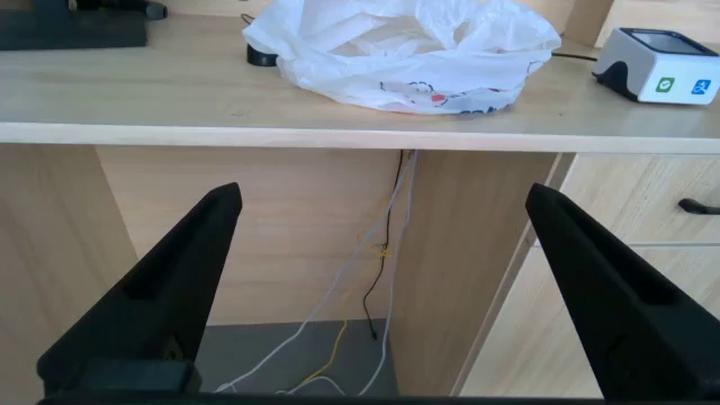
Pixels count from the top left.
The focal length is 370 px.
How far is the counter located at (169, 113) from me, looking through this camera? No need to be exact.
About 35 cm.
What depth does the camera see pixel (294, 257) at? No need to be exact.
About 108 cm.
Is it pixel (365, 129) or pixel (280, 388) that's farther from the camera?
Pixel (280, 388).
